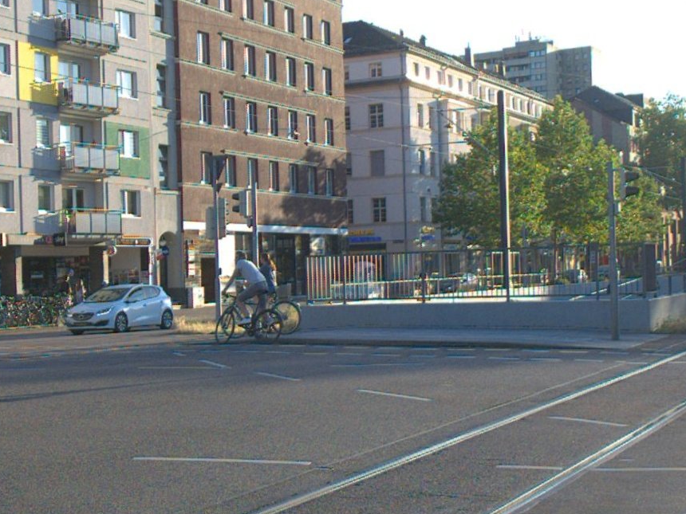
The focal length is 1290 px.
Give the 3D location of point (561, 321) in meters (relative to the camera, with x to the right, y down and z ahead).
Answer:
(4.75, 1.35, 28.61)

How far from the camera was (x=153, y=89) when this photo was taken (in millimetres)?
65343

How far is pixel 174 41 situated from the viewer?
67.2 metres

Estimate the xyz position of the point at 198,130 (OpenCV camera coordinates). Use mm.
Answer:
(-7737, -6470, 68530)

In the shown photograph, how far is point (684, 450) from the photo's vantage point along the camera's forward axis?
10508 millimetres

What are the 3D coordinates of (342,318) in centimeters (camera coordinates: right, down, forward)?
(-2, 140, 3077)

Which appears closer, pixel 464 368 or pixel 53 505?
pixel 53 505

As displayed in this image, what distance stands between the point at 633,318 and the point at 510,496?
1992 cm

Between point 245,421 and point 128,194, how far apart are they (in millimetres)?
50919

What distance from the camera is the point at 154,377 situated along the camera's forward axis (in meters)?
18.1

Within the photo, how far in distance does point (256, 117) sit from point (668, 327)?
49.3 meters

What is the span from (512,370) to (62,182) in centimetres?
4242

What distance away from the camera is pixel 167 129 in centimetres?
6623

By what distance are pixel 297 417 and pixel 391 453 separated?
227 centimetres

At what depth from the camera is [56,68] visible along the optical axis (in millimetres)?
57546

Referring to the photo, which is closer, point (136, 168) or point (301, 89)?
point (136, 168)

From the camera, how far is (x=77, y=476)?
948cm

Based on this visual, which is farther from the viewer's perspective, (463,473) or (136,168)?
(136,168)

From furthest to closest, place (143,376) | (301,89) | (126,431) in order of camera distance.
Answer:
(301,89)
(143,376)
(126,431)

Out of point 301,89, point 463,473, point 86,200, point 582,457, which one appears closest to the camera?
point 463,473

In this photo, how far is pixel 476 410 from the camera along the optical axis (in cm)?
1372

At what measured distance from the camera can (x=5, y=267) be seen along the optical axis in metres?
55.1

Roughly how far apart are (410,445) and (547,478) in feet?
6.90
